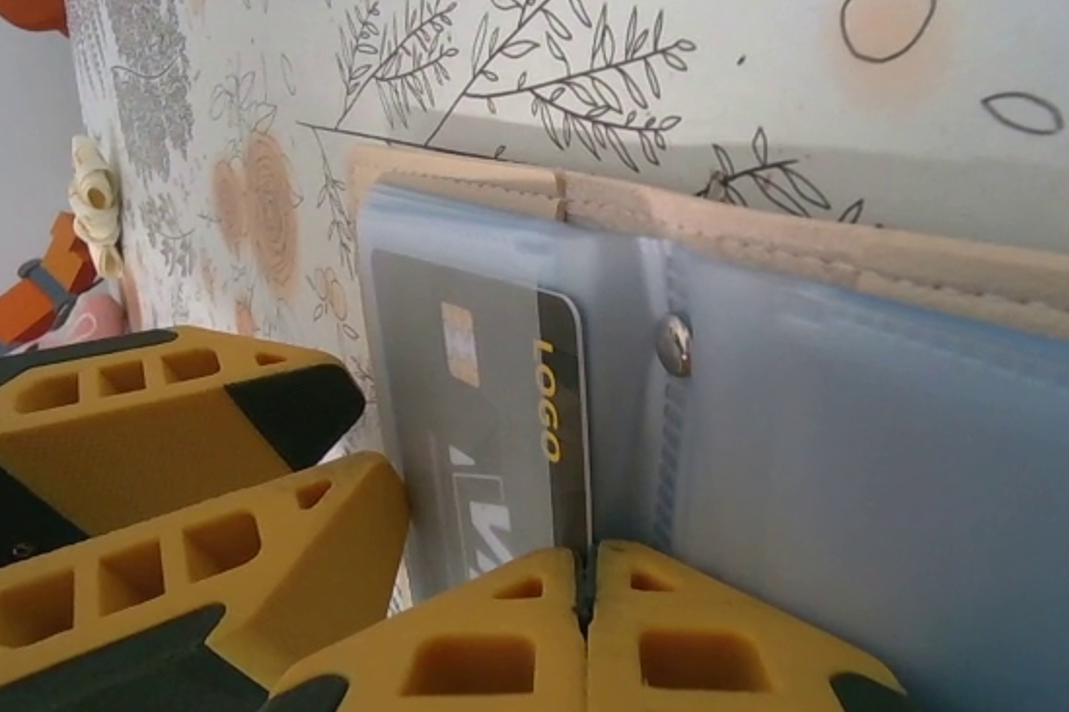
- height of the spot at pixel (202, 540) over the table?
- ~45 mm.
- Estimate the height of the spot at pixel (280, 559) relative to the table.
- ~38 mm.
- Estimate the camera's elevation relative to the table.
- ~64 mm.
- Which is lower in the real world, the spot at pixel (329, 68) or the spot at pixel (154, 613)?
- The spot at pixel (329, 68).
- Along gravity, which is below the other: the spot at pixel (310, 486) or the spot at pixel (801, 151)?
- The spot at pixel (801, 151).
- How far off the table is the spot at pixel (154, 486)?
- ~45 mm.
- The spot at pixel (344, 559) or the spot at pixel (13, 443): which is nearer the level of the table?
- The spot at pixel (344, 559).
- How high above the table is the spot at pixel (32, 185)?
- ~27 mm.
